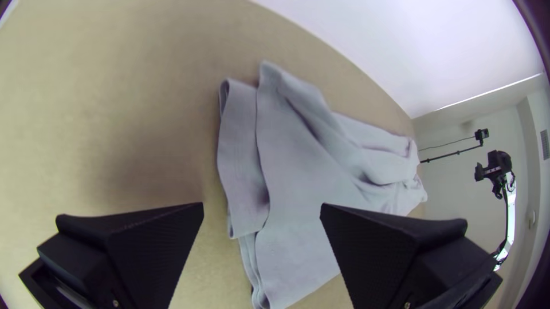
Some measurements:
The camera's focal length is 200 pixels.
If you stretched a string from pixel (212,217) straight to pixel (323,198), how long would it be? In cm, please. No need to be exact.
10

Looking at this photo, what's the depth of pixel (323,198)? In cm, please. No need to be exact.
18

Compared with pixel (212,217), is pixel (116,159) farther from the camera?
No.

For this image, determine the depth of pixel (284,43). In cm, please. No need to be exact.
22

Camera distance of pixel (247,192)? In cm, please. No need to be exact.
14

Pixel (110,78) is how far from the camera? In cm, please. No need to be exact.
10

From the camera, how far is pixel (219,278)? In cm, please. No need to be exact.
12

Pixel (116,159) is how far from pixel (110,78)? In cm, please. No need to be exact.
6

